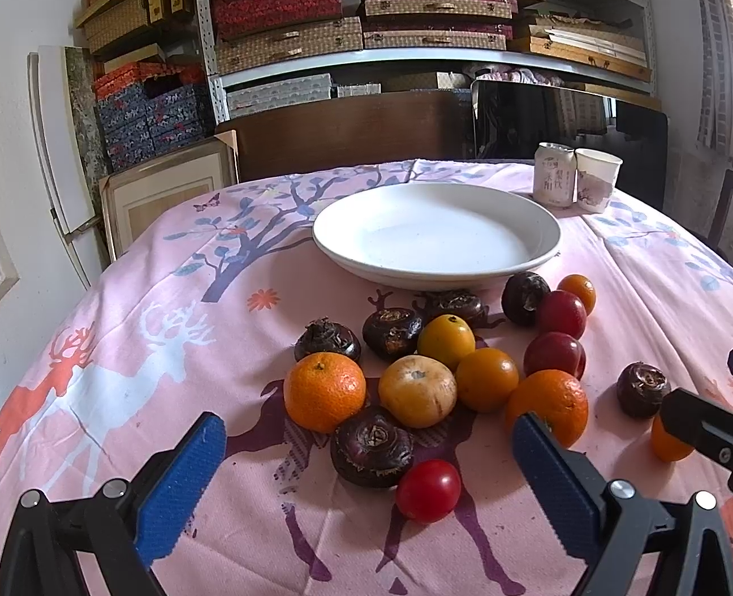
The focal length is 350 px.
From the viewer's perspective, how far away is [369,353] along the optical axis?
0.24m

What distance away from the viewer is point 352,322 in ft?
0.89

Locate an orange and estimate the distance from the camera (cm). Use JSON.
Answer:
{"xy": [324, 392], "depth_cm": 17.3}

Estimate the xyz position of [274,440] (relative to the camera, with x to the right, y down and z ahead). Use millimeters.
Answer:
(-54, 83, 187)

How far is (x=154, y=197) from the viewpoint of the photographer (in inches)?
44.92

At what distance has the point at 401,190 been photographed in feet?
1.48

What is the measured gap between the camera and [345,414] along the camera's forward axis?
0.17 m

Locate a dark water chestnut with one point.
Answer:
(370,445)

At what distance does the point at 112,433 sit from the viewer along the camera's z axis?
186mm

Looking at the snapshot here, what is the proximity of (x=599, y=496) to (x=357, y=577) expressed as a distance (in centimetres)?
11.3

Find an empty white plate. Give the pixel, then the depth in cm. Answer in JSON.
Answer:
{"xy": [436, 228], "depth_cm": 38.6}

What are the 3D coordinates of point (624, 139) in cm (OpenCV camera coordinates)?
(105.9, -67.5, 103.3)

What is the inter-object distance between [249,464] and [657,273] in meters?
0.41

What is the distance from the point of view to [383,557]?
4.88 inches

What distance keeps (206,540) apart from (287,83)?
1344 millimetres

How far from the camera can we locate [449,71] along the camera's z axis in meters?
1.15

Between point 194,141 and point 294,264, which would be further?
point 194,141

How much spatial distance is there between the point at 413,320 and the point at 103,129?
1.67m

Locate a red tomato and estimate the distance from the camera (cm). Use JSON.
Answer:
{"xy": [427, 491], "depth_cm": 13.0}

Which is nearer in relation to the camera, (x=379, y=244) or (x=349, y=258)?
(x=349, y=258)

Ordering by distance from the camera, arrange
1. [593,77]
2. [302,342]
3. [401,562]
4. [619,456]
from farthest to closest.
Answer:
1. [593,77]
2. [302,342]
3. [619,456]
4. [401,562]
